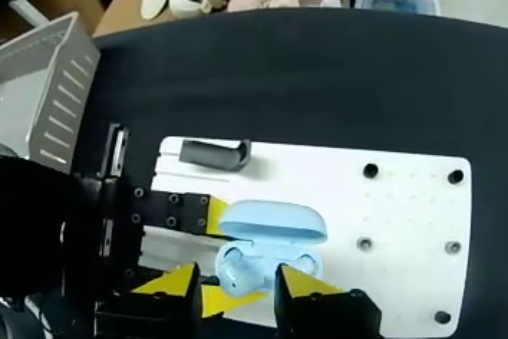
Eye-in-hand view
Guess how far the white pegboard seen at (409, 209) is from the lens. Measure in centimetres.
22.0 cm
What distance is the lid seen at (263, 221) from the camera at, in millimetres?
123 mm
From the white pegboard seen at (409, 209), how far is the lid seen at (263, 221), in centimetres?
16.4 cm
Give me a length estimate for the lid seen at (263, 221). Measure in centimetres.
4.4 cm
